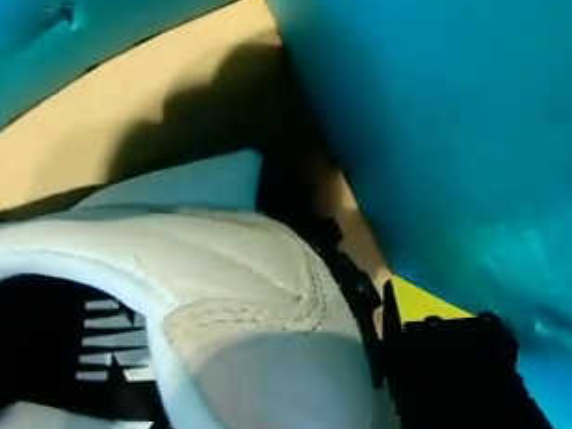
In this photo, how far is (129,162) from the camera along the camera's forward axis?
15.1cm

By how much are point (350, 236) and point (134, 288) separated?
10.8cm

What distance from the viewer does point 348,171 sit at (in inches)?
5.88

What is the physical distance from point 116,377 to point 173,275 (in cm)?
7.7

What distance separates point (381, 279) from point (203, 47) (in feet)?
0.405

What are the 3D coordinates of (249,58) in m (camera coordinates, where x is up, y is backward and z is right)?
(0.062, -0.148, -0.016)

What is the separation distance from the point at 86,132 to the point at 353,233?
120 mm

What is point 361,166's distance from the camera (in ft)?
0.423

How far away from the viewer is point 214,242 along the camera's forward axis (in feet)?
0.275

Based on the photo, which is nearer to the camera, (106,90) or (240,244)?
(240,244)

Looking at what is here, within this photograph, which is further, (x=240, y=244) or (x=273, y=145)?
(x=273, y=145)

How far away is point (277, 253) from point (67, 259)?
4.8 centimetres

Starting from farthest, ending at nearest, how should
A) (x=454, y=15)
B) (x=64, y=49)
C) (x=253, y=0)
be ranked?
(x=253, y=0) > (x=64, y=49) > (x=454, y=15)

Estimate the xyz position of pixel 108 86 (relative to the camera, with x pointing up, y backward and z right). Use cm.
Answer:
(4.9, -14.5, -7.5)

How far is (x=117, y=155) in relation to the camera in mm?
150

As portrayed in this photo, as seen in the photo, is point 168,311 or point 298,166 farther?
point 298,166

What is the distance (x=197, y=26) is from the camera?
144 millimetres

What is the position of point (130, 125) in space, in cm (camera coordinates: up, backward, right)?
(3.3, -14.8, -6.4)

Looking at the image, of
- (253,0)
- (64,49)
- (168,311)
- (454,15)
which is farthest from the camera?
(253,0)

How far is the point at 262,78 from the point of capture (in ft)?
0.492

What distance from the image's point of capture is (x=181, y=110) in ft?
0.489

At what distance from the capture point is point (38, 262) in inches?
3.09

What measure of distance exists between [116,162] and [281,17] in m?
0.088
